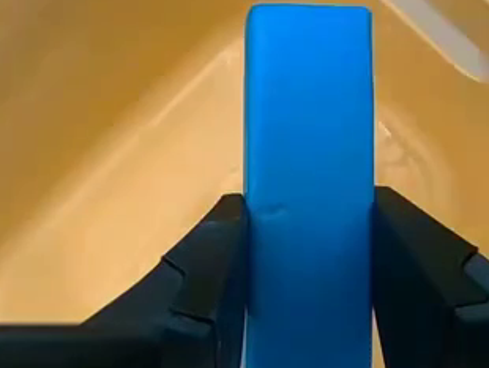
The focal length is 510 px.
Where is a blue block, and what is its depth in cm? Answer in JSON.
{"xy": [308, 79], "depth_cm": 9.5}
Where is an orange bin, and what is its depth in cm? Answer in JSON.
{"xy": [48, 155], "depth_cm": 23.4}
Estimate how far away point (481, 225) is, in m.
0.213
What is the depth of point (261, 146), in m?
0.094
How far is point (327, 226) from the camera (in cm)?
9.2
